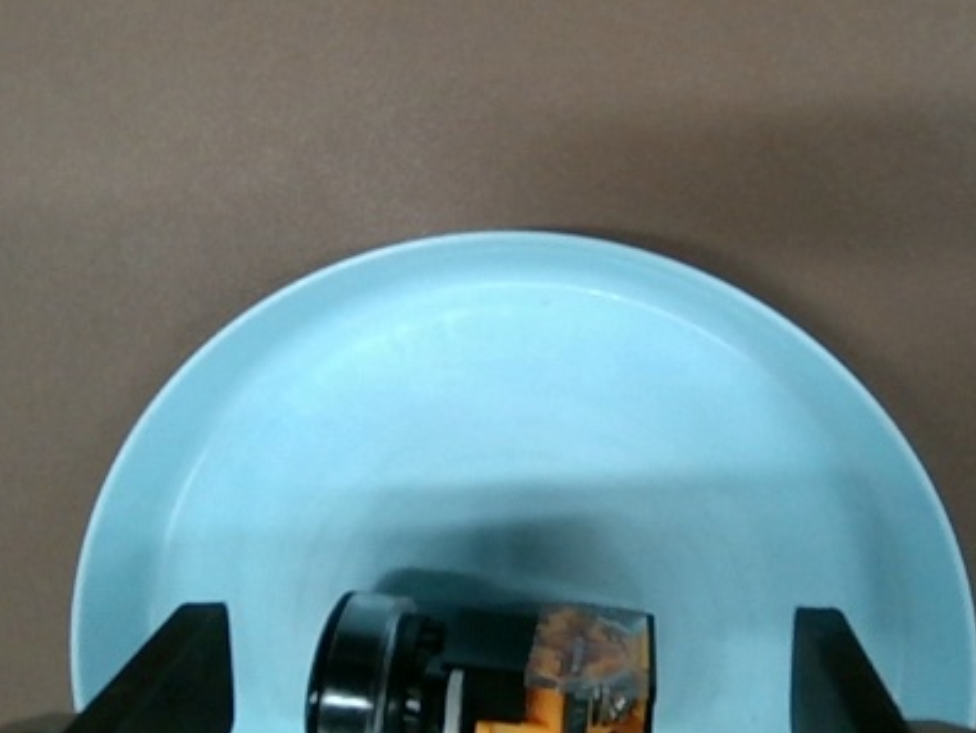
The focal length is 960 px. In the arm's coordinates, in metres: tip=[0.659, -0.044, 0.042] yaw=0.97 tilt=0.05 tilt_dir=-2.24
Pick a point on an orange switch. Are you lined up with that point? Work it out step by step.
Orange switch: at (490, 714)
Where the gripper would land: (534, 566)
Error right in the picture: about -0.006 m
Error up in the picture: about -0.018 m
Picture right, in the arm's axes = (cos(yaw), sin(yaw)) = (cos(0.97), sin(0.97)) = (0.565, 0.825)
Picture up, in the arm's axes = (-sin(yaw), cos(yaw)) = (-0.825, 0.565)
Move = error right * picture right + error up * picture up = -0.006 * (0.565, 0.825) + (-0.018) * (-0.825, 0.565) = (0.011, -0.015) m
Goal = tip + move = (0.659, -0.044) + (0.011, -0.015) = (0.670, -0.059) m
Distance to move = sqrt(0.011^2 + (-0.015)^2) = 0.019 m
Lined up (within 0.02 m)? 0.019 < 0.02, so yes
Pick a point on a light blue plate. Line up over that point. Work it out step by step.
Light blue plate: at (515, 362)
Where the gripper would land: (534, 566)
Error right in the picture: about -0.002 m
Error up in the picture: about 0.046 m
Picture right, in the arm's axes = (cos(yaw), sin(yaw)) = (cos(0.97), sin(0.97)) = (0.565, 0.825)
Picture up, in the arm's axes = (-sin(yaw), cos(yaw)) = (-0.825, 0.565)
Move = error right * picture right + error up * picture up = -0.002 * (0.565, 0.825) + 0.046 * (-0.825, 0.565) = (-0.039, 0.024) m
Goal = tip + move = (0.659, -0.044) + (-0.039, 0.024) = (0.620, -0.020) m
Distance to move = sqrt((-0.039)^2 + 0.024^2) = 0.046 m
Lined up before the move (within 0.02 m)? 0.046 >= 0.02, so no
